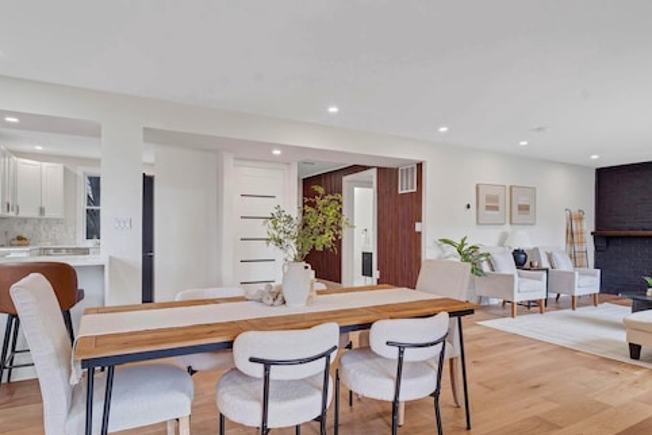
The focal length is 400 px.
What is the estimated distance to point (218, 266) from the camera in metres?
4.98

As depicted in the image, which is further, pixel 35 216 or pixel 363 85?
pixel 35 216

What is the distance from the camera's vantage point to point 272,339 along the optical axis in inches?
58.7

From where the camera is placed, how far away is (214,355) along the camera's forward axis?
7.56 ft

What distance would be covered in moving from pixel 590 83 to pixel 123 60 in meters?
3.75

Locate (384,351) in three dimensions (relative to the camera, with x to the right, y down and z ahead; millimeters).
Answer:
(270, 617, 1776)

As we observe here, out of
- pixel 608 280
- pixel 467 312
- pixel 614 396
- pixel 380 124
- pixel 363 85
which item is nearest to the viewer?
pixel 467 312

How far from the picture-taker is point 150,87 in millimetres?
3536

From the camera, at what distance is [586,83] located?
133 inches

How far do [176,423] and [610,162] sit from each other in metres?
8.14

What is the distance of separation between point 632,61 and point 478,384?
2675 millimetres

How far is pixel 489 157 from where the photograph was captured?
6310 millimetres

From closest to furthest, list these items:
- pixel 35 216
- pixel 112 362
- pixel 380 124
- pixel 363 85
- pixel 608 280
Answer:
pixel 112 362
pixel 363 85
pixel 380 124
pixel 35 216
pixel 608 280

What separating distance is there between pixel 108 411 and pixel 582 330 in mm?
4877

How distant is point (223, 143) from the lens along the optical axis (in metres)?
4.52

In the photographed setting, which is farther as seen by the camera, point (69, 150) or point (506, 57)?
point (69, 150)

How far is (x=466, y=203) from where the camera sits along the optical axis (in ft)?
19.8

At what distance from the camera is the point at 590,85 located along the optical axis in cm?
343

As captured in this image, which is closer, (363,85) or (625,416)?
(625,416)

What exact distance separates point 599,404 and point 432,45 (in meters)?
2.70

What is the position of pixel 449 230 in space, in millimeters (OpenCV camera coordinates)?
(1852, 198, 5857)

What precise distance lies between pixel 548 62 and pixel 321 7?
182 centimetres

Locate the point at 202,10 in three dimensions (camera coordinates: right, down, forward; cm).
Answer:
(-71, -119, 234)
